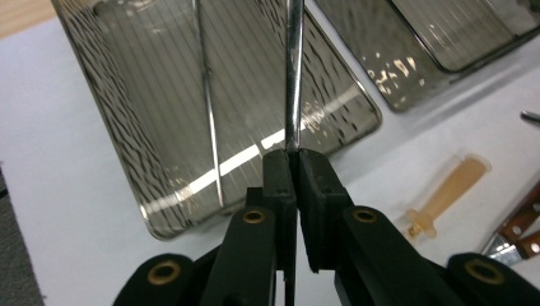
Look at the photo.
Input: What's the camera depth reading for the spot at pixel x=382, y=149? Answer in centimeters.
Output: 24.4 cm
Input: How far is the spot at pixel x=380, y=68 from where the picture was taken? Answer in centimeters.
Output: 23.5 cm
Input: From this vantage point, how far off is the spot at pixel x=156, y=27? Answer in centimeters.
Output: 27.4 cm
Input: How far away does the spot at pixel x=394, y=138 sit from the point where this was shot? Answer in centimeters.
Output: 24.6 cm
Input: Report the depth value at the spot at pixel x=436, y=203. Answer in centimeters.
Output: 21.9 cm
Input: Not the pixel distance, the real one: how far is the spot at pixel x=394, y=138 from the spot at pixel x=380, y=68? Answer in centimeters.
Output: 6.3 cm
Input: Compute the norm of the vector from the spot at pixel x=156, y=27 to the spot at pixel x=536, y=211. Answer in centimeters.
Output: 37.4 cm
